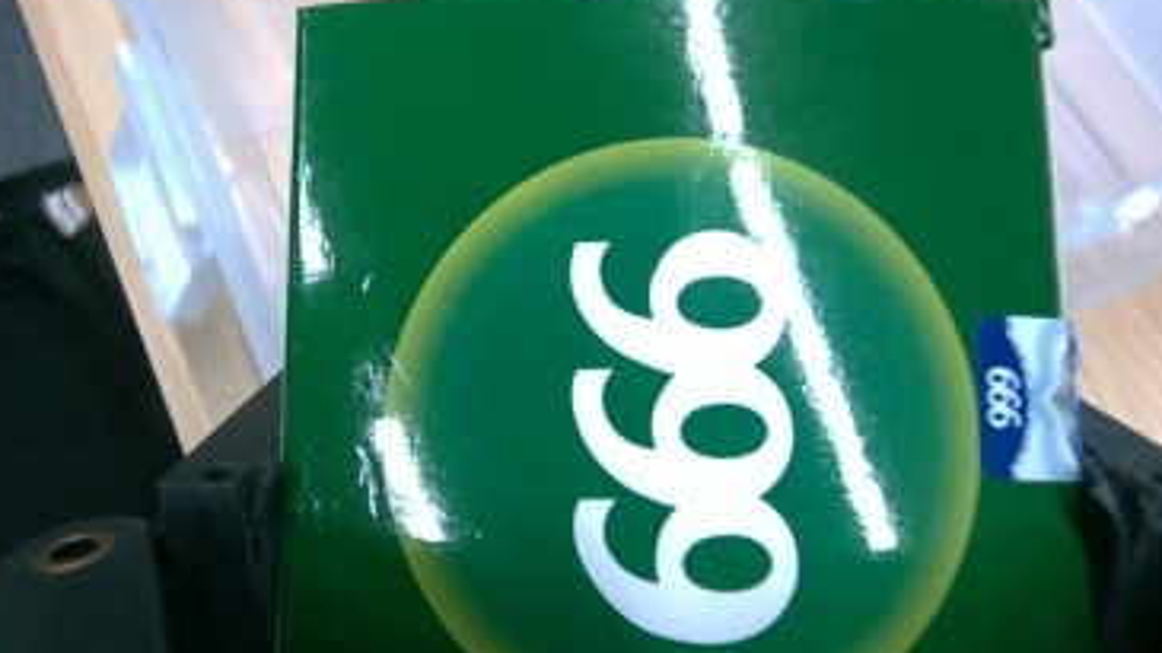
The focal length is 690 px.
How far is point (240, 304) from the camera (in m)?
0.28
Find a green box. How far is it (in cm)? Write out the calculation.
Position in the image: (673, 230)
Edge pixels: (288, 351), (982, 351)
Apparent size = 982 − 288 = 694 px
Actual size ≈ 6.9 cm
Depth = focal length × actual size ÷ apparent size = 690 × 6.9 ÷ 694 = 6.9 cm
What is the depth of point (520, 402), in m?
0.07
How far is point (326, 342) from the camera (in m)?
0.07
